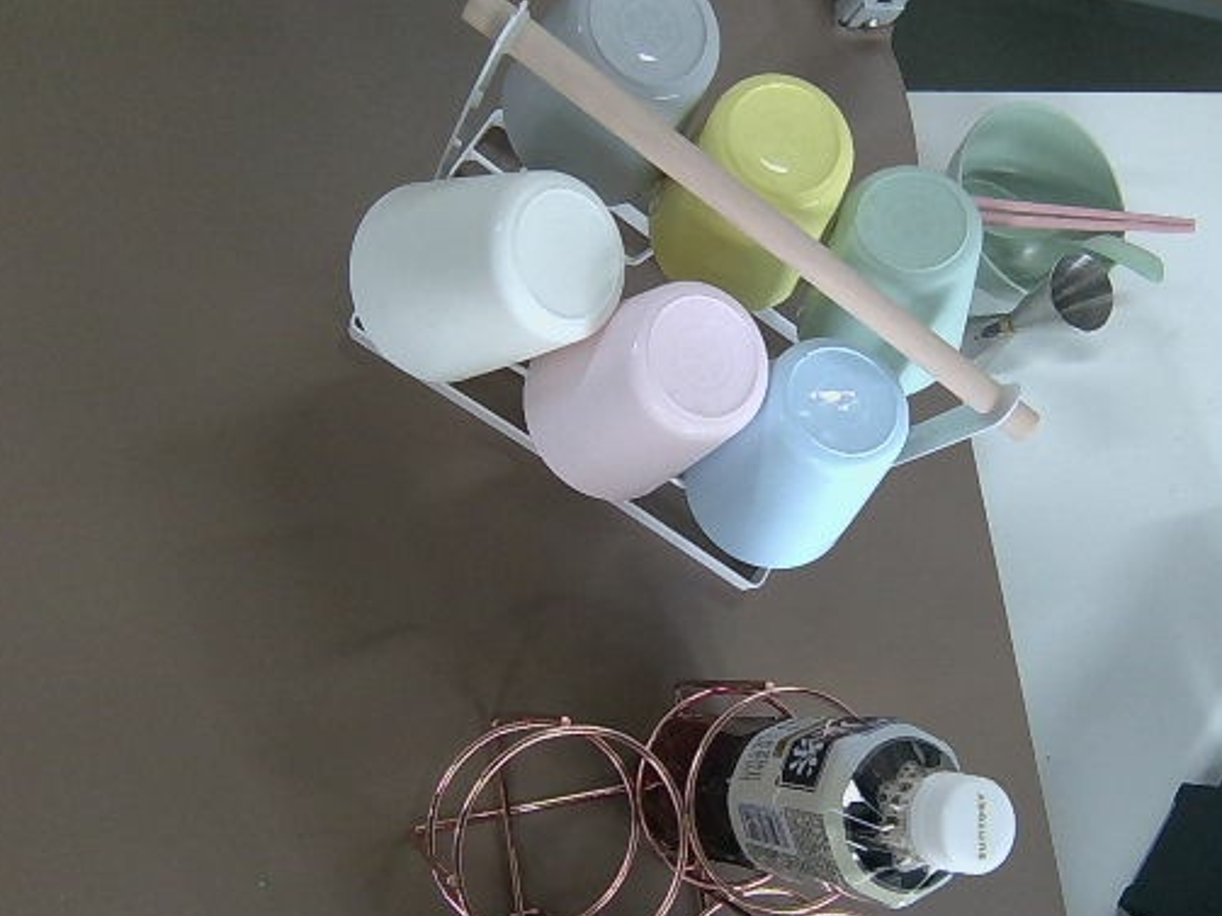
To fit around the bottle located at (861, 807), the fingers should spread 2.3 inches.
Looking through the camera, the bottle located at (861, 807) is about 14.7 inches away.
